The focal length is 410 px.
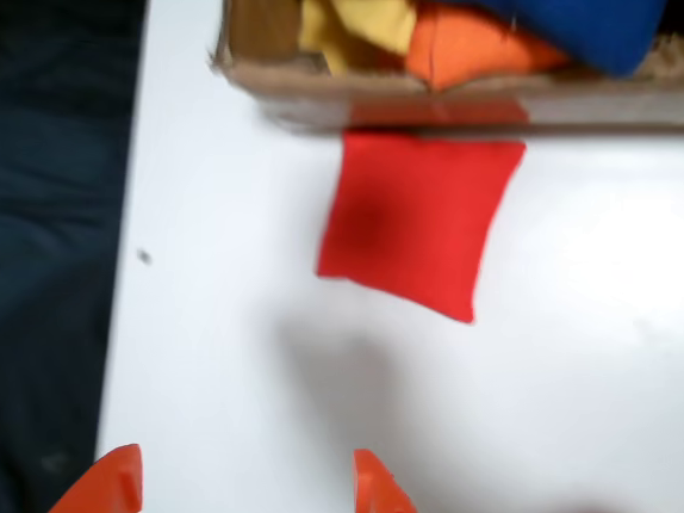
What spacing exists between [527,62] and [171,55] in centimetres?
20.3

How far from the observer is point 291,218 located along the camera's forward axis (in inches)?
8.77

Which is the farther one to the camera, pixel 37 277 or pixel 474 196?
pixel 37 277

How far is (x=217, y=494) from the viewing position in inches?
10.03

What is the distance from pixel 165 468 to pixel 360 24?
0.281 meters

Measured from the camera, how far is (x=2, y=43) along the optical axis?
31.3 cm

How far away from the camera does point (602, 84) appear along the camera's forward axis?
0.122 m

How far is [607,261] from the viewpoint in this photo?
17.6 cm

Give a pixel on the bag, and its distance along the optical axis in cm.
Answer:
(417, 222), 19.7 cm

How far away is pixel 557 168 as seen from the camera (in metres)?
0.180

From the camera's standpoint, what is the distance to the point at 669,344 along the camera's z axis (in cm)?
17.1

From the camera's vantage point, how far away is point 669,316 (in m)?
0.170

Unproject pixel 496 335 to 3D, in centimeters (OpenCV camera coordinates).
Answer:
(7.0, 3.6, 19.3)

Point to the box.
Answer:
[423, 105]

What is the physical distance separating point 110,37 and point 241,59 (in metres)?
0.256

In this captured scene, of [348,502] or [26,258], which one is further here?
[26,258]

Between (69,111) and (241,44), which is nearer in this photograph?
(241,44)

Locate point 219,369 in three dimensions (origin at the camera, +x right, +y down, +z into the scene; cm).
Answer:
(-7.3, 6.8, 24.6)

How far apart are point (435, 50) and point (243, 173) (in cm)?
13.7
